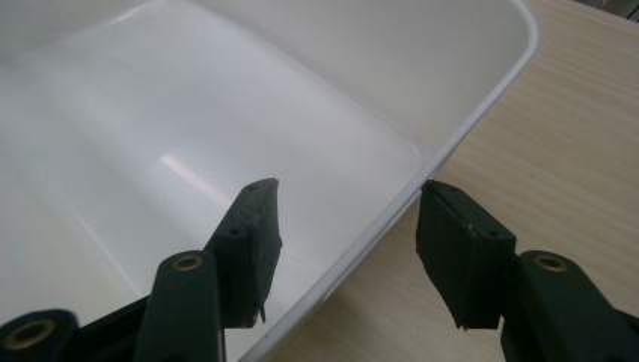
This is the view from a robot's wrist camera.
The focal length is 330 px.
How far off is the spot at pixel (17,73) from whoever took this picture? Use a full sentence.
The spot at pixel (17,73) appears at a camera distance of 8.9 inches.
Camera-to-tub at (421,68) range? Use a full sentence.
The tub at (421,68) has a depth from the camera of 7.4 inches.
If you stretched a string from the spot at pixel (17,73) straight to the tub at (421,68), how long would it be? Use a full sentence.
The tub at (421,68) lies at a distance from the spot at pixel (17,73) of about 10.7 inches.
